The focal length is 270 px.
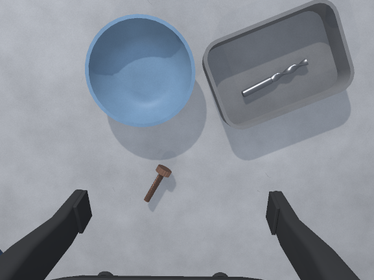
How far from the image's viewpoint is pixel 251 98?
0.817 feet

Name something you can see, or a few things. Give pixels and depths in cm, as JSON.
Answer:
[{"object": "bowl", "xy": [140, 70], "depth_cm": 24.5}, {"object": "bolt", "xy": [157, 180], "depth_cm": 25.5}, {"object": "tray", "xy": [272, 56], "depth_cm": 24.3}]

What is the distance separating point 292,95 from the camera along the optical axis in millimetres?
248

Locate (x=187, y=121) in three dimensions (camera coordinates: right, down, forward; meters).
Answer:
(0.001, -0.017, 0.256)

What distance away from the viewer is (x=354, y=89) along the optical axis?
9.85 inches

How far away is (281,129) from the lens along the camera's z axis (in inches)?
10.09

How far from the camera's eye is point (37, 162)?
0.861 feet

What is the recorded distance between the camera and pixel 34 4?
0.24 meters

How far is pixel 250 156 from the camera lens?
26.0 cm

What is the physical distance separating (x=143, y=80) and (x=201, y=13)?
0.08 meters

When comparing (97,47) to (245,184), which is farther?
(245,184)

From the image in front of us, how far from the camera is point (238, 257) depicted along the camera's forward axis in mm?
277

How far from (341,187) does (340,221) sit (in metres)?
0.04

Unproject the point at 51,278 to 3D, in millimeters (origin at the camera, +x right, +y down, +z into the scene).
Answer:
(-140, 143, 281)

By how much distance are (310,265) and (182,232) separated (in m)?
0.18

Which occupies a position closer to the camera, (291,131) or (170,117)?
(170,117)

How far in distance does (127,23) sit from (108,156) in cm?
12.1
